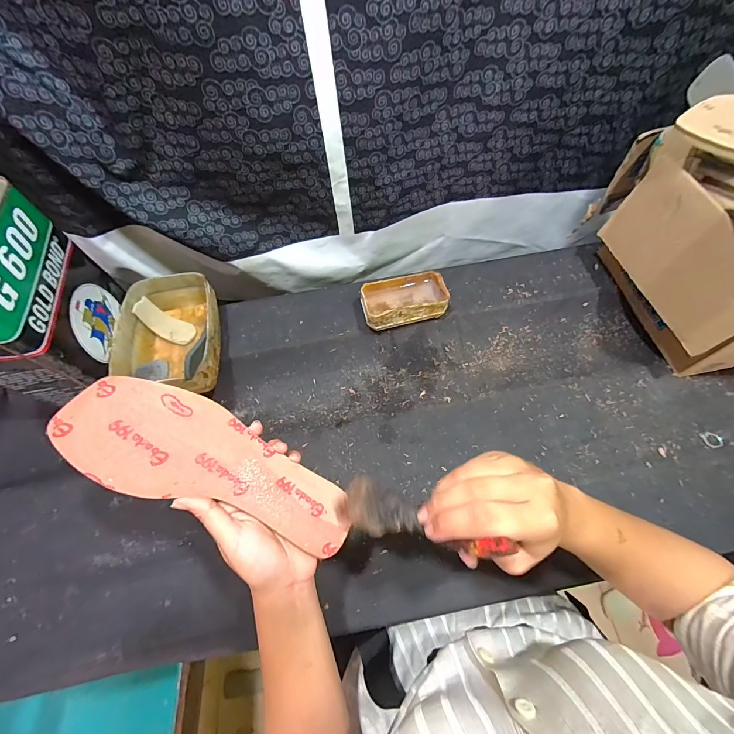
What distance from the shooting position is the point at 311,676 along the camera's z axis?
10.86 inches

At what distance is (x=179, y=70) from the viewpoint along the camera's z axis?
1.385 feet

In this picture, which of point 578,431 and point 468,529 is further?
point 578,431

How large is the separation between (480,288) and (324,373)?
0.29 meters

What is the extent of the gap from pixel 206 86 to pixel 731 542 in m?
0.82

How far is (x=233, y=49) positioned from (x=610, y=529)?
24.82 inches

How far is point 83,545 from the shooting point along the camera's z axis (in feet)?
1.37

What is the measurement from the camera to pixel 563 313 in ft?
1.82

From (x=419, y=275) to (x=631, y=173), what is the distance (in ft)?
1.15

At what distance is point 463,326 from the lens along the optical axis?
1.760ft

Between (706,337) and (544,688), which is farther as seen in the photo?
(706,337)

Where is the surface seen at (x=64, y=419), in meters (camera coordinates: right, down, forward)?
(-0.224, 0.039, 0.253)

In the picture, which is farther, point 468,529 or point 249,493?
point 249,493

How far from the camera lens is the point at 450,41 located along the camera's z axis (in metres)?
0.47

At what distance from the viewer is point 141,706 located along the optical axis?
537mm

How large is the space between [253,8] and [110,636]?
710 millimetres

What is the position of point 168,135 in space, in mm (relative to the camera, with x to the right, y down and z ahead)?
(-288, -336, 498)

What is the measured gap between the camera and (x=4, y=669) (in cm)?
36.2

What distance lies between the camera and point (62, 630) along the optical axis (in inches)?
14.77

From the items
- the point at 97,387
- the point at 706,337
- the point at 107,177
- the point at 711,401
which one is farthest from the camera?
the point at 107,177

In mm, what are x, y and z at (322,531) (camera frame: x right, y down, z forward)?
(-39, 142, 297)

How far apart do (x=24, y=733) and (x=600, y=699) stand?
33.18 inches

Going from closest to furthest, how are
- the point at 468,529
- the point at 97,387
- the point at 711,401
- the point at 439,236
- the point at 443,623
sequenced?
the point at 468,529, the point at 97,387, the point at 443,623, the point at 711,401, the point at 439,236
